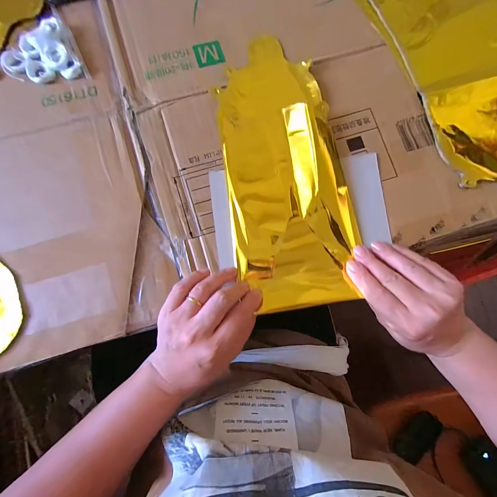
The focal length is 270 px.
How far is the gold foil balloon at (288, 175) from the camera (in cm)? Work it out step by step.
Edge pixels: (264, 37), (306, 307)
Actual span ≈ 30.7 cm
Span in the image = √((306 − 264)² + (307 − 37)²) = 273 px
Depth = focal length × actual span ÷ span in the image = 270 × 30.7 ÷ 273 = 30.4 cm
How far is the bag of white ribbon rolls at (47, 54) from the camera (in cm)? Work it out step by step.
Edge pixels: (0, 63), (81, 63)
Actual span ≈ 9.6 cm
Span in the image = 81 − 0 = 81 px
Depth = focal length × actual span ÷ span in the image = 270 × 9.6 ÷ 81 = 32.0 cm
